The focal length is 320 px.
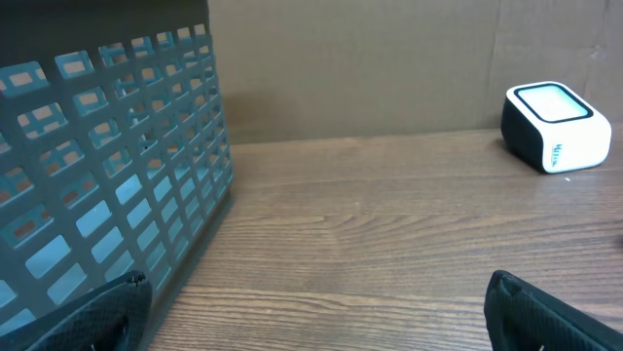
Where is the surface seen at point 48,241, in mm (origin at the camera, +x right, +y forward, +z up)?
(-149, 176, -36)

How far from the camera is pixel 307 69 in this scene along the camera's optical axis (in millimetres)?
587

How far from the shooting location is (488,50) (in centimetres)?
51.0

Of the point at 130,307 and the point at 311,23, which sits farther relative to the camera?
the point at 311,23

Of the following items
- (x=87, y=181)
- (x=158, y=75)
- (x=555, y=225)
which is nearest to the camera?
(x=87, y=181)

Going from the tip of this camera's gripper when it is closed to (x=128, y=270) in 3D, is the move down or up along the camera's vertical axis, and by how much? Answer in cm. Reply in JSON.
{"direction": "down", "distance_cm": 3.7}

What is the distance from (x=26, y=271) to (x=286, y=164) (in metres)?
0.411

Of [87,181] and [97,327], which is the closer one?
[97,327]

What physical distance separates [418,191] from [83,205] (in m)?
0.370

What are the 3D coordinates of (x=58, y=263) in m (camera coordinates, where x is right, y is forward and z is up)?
(-0.147, 0.182, -0.051)

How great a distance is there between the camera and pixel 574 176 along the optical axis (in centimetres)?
40.8

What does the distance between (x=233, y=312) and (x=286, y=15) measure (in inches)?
18.88

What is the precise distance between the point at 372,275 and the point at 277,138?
418 millimetres

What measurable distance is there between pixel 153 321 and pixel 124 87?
204 mm

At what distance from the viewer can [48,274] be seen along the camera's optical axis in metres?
0.177

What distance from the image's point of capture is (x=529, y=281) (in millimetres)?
284

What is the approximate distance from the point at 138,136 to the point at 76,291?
11.6cm

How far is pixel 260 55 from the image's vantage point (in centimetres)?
59.2

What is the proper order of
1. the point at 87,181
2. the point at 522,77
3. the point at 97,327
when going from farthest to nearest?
the point at 522,77
the point at 87,181
the point at 97,327

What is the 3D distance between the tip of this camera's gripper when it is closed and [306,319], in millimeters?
210

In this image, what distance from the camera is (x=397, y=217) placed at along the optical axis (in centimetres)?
38.8

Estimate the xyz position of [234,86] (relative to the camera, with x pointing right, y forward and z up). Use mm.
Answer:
(-158, 635, 181)

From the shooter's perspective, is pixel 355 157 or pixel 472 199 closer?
pixel 472 199

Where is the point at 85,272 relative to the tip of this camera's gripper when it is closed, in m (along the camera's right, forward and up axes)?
(-0.143, 0.103, -0.027)

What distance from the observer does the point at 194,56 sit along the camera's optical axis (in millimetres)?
334

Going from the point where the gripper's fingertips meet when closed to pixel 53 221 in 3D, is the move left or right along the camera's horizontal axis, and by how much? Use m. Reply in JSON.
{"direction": "left", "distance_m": 0.147}

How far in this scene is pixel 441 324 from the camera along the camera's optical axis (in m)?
0.261
